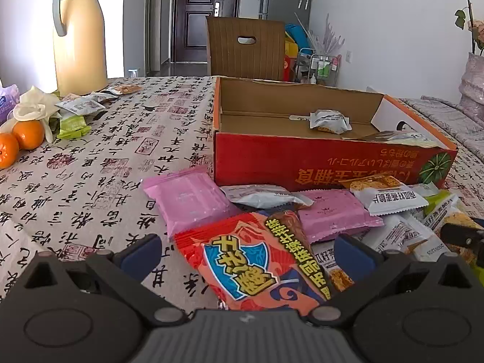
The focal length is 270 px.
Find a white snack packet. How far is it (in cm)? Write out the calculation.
Position in the image: (258, 196)
Edges: (226, 196), (305, 196)
Size in the image = 305 - 226 = 79 px
Physical size ≈ 7.4 cm
Distance from the camera = focal length * physical size / size in the image = 270 * 7.4 / 79 = 25.3 cm
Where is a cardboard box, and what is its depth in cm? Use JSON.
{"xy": [258, 147], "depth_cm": 26.1}
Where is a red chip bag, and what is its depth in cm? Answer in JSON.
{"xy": [256, 261], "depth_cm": 18.4}
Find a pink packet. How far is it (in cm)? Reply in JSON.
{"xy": [190, 201], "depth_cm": 24.2}
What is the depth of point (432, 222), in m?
0.222
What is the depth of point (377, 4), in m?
1.369
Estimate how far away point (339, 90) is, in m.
0.468
